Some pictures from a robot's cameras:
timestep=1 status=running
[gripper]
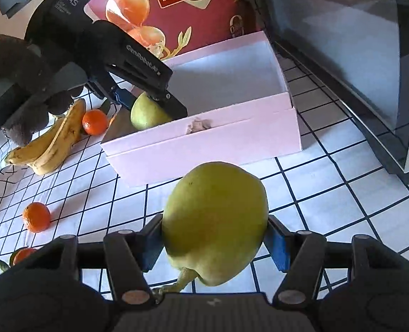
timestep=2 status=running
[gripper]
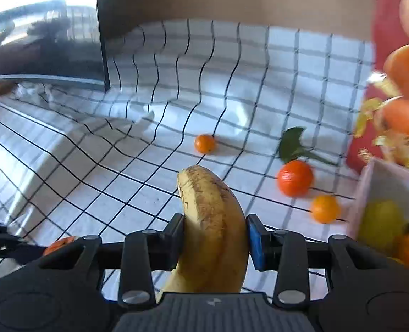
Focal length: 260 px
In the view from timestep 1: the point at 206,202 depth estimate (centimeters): 11
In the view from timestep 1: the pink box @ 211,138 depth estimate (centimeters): 24
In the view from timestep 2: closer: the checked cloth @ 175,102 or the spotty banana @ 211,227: spotty banana
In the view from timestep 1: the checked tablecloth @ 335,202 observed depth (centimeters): 19
